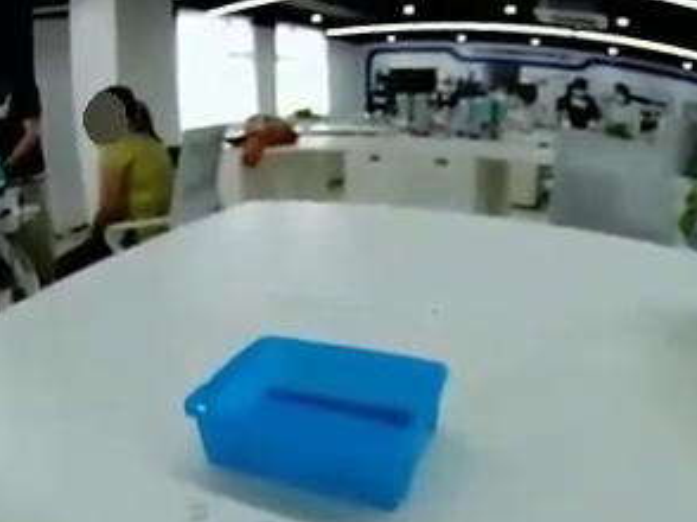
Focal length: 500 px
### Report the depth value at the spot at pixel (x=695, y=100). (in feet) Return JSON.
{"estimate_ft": 12.9}

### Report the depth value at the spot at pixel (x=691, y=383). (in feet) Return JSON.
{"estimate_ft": 1.4}

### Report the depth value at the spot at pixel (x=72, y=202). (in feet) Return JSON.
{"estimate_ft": 12.6}

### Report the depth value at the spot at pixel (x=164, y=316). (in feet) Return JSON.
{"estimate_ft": 2.0}

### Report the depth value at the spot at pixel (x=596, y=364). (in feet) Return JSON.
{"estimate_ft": 1.5}

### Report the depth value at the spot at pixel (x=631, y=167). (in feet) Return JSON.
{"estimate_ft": 4.9}

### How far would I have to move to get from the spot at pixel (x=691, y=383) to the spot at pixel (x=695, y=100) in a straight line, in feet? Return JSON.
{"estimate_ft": 16.2}

